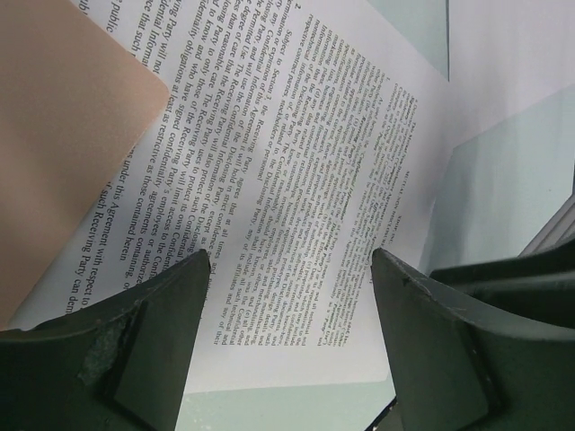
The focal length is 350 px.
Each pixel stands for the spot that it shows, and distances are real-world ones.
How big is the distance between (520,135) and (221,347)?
32.2 cm

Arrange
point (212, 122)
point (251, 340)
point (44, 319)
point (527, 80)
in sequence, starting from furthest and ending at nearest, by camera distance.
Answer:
point (527, 80)
point (251, 340)
point (212, 122)
point (44, 319)

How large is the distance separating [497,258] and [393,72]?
240mm

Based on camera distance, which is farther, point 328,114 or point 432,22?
point 432,22

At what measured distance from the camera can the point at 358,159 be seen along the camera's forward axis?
0.660ft

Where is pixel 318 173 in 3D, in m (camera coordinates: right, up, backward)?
(0.016, 0.020, -0.185)

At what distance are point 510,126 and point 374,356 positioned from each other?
230 millimetres

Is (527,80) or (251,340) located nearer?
(251,340)

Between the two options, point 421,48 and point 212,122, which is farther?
point 421,48

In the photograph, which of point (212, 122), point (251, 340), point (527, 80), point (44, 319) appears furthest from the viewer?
point (527, 80)

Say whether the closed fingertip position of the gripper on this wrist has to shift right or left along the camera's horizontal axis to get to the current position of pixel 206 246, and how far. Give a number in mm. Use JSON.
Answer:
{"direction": "left", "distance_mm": 33}

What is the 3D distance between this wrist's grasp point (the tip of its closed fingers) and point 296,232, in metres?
0.034

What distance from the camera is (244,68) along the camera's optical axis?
0.488 ft

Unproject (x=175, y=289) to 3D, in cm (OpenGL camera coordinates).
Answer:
(-3.6, -2.5, -11.4)

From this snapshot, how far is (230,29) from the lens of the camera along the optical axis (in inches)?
5.59

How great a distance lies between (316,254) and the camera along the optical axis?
0.195 m

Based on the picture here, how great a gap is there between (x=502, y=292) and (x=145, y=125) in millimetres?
177

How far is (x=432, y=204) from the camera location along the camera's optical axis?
0.255 m

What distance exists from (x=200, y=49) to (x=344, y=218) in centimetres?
11.3

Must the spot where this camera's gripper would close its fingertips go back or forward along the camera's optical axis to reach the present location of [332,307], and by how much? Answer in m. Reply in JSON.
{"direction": "forward", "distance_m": 0.061}

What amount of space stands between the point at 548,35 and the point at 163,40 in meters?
0.359

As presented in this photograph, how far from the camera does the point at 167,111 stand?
0.133 meters

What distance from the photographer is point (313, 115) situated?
176 mm

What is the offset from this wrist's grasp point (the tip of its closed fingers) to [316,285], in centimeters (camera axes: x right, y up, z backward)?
(1.8, -2.2, -5.0)

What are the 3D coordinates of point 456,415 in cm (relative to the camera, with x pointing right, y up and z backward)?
(3.8, -4.5, -7.9)

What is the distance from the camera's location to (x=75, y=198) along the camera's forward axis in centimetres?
12.0

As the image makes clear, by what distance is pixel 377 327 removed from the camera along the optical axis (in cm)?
24.4
